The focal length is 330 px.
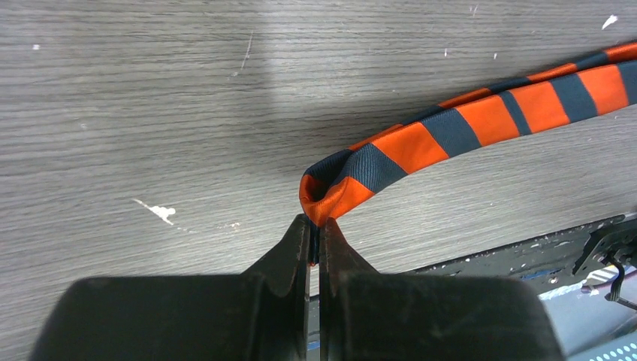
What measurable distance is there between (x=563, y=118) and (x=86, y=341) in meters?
0.26

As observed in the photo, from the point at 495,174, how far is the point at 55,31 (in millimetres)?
261

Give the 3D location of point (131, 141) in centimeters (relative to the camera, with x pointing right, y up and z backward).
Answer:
(-8.1, 1.8, -13.9)

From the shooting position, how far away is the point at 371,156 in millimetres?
156

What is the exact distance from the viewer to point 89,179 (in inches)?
5.59

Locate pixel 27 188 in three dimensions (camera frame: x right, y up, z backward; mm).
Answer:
(-122, -2, -135)

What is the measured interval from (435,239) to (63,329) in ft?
0.85

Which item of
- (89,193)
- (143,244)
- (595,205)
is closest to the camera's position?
(89,193)

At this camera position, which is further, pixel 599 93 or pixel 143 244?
pixel 599 93

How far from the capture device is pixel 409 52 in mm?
160

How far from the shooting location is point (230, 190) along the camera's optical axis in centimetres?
16.9

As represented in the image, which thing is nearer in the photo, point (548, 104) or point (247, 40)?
point (247, 40)

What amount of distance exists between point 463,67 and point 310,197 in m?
0.11

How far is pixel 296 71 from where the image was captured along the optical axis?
14.7 centimetres

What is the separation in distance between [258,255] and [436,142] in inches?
4.93

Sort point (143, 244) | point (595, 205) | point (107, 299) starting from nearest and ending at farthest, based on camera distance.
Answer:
point (107, 299) < point (143, 244) < point (595, 205)

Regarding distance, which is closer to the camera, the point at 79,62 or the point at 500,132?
the point at 79,62

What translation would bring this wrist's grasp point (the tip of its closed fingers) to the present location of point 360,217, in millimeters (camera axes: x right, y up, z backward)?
(30, -5, -66)

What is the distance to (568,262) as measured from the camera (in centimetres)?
37.8

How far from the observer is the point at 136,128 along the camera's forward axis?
0.449 ft

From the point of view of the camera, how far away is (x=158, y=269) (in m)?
0.18

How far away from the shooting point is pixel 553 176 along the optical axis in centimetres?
26.8

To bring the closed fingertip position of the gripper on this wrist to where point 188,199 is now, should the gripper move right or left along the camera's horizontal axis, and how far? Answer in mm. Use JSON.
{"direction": "left", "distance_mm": 63}

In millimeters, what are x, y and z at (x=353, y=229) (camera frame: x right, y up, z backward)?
(24, -32, -219)

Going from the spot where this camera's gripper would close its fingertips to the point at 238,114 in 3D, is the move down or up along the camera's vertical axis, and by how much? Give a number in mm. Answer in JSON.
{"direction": "up", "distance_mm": 49}

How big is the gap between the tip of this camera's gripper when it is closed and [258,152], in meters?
0.04

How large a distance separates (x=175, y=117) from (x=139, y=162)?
27 millimetres
